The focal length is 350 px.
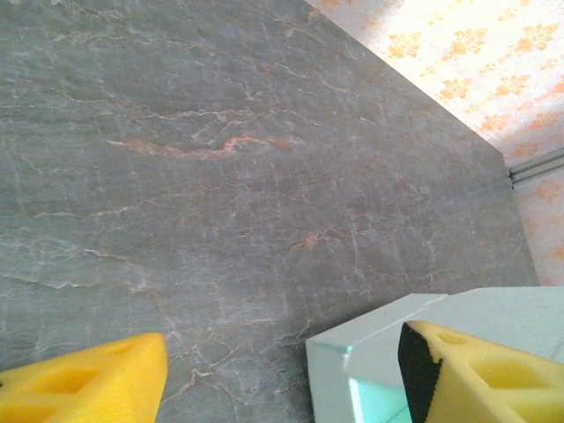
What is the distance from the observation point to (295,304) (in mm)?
290

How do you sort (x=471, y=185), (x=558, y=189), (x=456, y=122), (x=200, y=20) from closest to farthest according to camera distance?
1. (x=200, y=20)
2. (x=471, y=185)
3. (x=456, y=122)
4. (x=558, y=189)

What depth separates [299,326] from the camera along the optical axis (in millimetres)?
285

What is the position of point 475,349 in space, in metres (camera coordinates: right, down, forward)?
(0.042, 0.029, 0.073)

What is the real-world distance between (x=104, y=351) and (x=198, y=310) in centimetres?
16.5

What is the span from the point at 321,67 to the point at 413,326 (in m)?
0.406

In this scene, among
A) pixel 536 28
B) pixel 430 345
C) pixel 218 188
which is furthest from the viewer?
pixel 536 28

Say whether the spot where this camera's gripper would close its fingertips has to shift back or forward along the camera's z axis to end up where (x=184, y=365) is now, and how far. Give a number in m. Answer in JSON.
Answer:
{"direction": "forward", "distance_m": 0.128}

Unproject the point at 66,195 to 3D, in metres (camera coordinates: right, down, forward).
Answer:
(-0.131, -0.011, 0.213)

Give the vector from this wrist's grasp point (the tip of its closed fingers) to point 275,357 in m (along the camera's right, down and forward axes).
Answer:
(-0.003, 0.075, 0.169)

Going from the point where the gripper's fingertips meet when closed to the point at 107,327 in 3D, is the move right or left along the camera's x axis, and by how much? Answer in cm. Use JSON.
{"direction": "left", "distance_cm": 10.2}

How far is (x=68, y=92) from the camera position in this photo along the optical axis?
0.235 meters

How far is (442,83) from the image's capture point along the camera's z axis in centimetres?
58.8

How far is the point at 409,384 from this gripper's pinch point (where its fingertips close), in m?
0.034

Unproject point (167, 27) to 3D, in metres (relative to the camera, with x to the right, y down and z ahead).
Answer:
(-0.098, -0.164, 0.306)

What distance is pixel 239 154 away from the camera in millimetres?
307

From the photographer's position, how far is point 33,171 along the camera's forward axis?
207 mm

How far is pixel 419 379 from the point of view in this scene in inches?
3.18

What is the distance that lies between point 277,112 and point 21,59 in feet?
0.695

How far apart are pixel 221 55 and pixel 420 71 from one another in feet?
1.249

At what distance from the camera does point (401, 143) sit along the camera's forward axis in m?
0.494

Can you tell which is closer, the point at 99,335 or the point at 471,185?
the point at 99,335

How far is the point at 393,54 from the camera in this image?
539 millimetres

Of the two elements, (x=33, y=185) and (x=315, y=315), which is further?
(x=315, y=315)

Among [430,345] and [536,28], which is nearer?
[430,345]

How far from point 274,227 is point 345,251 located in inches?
3.42

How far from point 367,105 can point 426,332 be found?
43.5 cm
